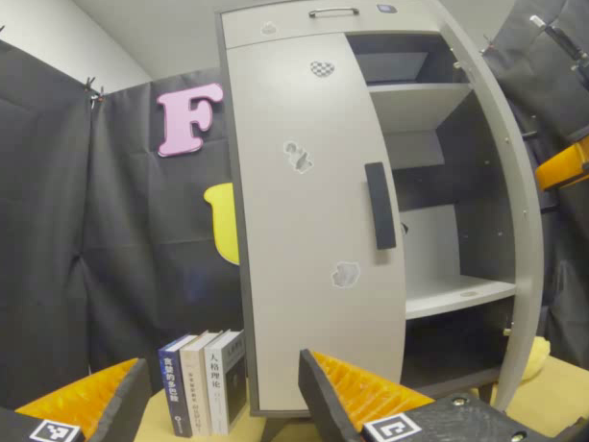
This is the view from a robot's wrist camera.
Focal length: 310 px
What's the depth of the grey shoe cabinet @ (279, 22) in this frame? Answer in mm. ~573 mm
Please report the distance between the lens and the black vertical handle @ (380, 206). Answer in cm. ~47.5 cm
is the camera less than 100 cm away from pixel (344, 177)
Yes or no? yes
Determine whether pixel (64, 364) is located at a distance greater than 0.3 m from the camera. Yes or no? yes
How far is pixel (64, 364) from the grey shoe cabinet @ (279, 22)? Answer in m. ~1.428 m
